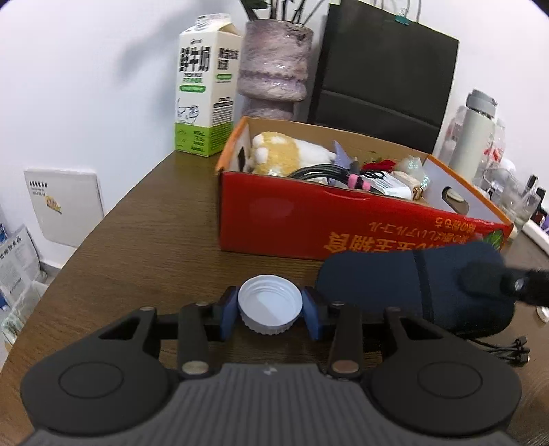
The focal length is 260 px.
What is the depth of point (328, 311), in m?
0.10
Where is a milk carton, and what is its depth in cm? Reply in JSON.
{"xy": [204, 86], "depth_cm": 31.9}
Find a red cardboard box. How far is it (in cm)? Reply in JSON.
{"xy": [309, 220], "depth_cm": 19.0}
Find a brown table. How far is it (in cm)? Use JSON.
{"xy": [144, 247], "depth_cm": 20.1}
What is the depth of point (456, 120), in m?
0.48
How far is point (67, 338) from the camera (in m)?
0.12
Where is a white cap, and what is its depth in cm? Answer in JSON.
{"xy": [270, 309], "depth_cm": 14.6}
